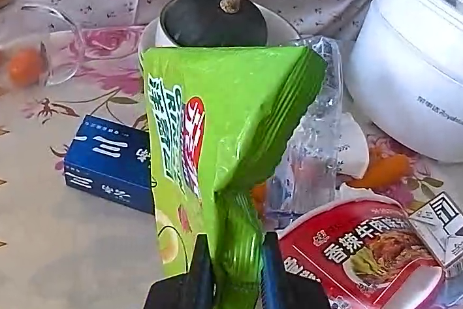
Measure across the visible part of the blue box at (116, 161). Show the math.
Actual size ≈ 6.1 cm
Edges: (104, 198), (128, 126)
Size in the image = √((128 - 104)² + (198 - 126)²) = 76 px
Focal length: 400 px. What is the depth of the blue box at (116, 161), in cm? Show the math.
Depth = focal length × actual size / size in the image = 400 × 6.1 / 76 = 32.1 cm
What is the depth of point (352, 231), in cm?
25.5
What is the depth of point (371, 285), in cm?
22.0
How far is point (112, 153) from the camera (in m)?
0.297
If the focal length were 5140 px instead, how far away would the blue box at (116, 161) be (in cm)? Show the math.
Depth = focal length × actual size / size in the image = 5140 × 6.1 / 76 = 412.6 cm
